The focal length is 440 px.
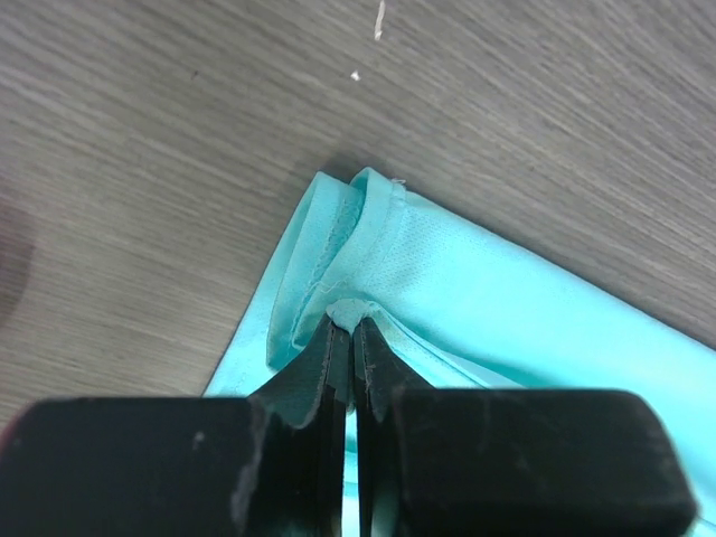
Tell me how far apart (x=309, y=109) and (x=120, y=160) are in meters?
0.062

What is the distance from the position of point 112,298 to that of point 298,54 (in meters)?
0.105

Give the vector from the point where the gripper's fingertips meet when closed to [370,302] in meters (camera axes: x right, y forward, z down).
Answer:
(0.008, 0.013, -0.007)

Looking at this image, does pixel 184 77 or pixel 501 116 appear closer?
pixel 184 77

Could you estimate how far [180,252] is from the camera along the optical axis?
0.500 ft

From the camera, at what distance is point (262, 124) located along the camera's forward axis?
0.142 m

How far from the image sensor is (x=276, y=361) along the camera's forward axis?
0.164 m

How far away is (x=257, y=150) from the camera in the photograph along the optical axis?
144 millimetres

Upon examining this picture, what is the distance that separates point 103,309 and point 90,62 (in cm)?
8.1

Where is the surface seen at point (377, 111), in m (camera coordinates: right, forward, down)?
(0.006, 0.147, -0.053)

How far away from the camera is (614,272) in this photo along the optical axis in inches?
7.51

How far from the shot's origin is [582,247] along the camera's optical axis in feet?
0.600

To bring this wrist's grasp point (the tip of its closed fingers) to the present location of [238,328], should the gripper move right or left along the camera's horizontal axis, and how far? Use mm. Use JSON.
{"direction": "left", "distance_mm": 42}

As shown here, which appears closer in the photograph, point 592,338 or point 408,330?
point 408,330

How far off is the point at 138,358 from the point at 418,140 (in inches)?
5.17

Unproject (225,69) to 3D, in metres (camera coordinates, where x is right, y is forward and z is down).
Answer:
(-0.041, 0.134, -0.062)

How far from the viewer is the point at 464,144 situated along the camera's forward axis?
15.6 cm

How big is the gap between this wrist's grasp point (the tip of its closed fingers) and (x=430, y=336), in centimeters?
4.3

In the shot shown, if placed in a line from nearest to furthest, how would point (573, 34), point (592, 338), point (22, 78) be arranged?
1. point (22, 78)
2. point (573, 34)
3. point (592, 338)

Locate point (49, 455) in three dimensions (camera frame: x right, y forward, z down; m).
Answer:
(-0.022, 0.031, 0.013)

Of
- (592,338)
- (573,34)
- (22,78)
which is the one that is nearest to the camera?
(22,78)

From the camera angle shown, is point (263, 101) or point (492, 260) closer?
point (263, 101)

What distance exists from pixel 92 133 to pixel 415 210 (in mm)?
106

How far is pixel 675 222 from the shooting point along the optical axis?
7.34 inches

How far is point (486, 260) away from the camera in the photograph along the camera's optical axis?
0.165 m

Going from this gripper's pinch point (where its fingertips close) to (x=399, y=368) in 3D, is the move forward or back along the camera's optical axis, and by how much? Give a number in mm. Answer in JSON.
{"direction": "back", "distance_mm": 54}

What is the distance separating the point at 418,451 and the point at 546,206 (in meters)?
0.160
